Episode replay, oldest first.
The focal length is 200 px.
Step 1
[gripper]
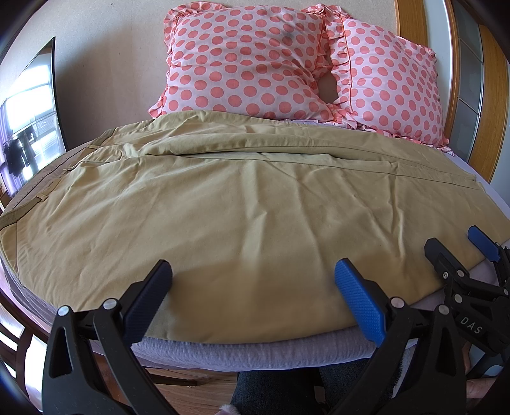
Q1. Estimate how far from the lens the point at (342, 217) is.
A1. 15 cm

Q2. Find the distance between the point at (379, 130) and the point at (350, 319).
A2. 48 cm

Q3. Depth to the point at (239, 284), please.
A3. 11 cm

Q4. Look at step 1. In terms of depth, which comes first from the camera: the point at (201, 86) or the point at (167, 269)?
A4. the point at (167, 269)

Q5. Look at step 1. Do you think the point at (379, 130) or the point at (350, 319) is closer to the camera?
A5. the point at (350, 319)

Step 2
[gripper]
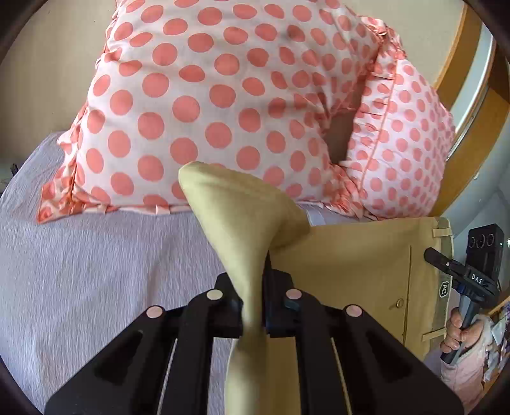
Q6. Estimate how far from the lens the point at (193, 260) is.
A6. 19 cm

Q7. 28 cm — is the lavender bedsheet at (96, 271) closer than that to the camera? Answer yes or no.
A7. yes

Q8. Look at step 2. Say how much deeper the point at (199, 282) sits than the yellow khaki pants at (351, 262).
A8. 3 cm

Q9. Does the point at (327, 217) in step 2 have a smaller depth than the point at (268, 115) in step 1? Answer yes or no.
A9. yes

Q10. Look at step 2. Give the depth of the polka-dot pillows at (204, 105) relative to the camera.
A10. 18 cm

